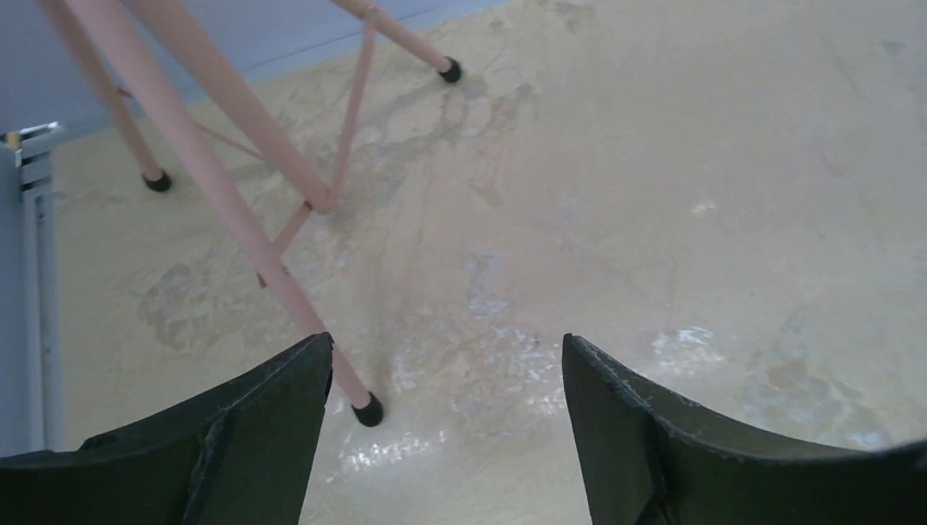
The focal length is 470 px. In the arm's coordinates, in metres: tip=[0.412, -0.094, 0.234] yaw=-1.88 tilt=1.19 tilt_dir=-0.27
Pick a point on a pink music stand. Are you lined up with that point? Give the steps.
Pink music stand: at (149, 86)
Going straight down, the gripper lands at: (482, 398)
Error right in the picture ~ -0.109 m
Error up in the picture ~ 0.091 m
Picture right, in the arm's axes = (cos(yaw), sin(yaw)) = (cos(-1.88), sin(-1.88)) = (-0.304, -0.953)
Picture up, in the arm's axes = (-sin(yaw), cos(yaw)) = (0.953, -0.304)
Move = error right * picture right + error up * picture up = -0.109 * (-0.304, -0.953) + 0.091 * (0.953, -0.304) = (0.120, 0.076) m
Goal = tip + move = (0.412, -0.094) + (0.120, 0.076) = (0.532, -0.018) m
Length of the move = sqrt(0.120**2 + 0.076**2) = 0.142 m
Lined up (within 0.02 m)? 0.142 >= 0.02, so no
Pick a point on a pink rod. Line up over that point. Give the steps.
Pink rod: at (168, 112)
Going straight down, the gripper lands at: (482, 398)
Error right in the picture ~ -0.108 m
Error up in the picture ~ 0.087 m
Picture right, in the arm's axes = (cos(yaw), sin(yaw)) = (cos(-1.88), sin(-1.88)) = (-0.304, -0.953)
Picture up, in the arm's axes = (-sin(yaw), cos(yaw)) = (0.953, -0.304)
Move = error right * picture right + error up * picture up = -0.108 * (-0.304, -0.953) + 0.087 * (0.953, -0.304) = (0.116, 0.076) m
Goal = tip + move = (0.412, -0.094) + (0.116, 0.076) = (0.528, -0.018) m
Length of the move = sqrt(0.116**2 + 0.076**2) = 0.139 m
Already lined up (within 0.02 m)? 0.139 >= 0.02, so no
